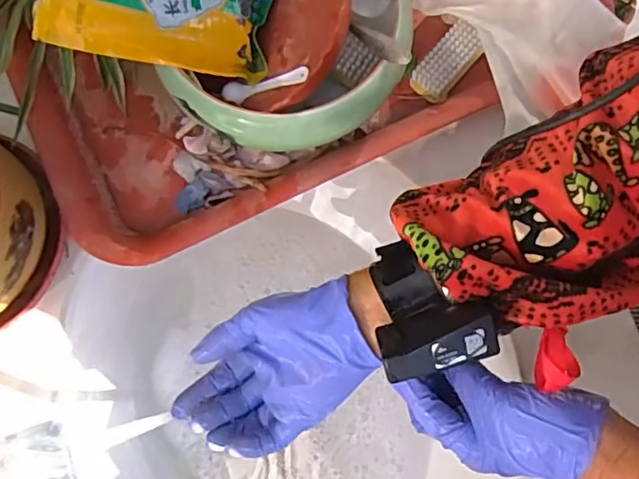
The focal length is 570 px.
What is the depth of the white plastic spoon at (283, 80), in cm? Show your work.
Opposite edges: (221, 96), (308, 76)
True size across the line of sight ≈ 6.8 cm
Apparent size = √((308 − 221)² + (96 − 76)²) = 89 px
Depth = focal length × true size ÷ apparent size = 570 × 6.8 ÷ 89 = 43.6 cm
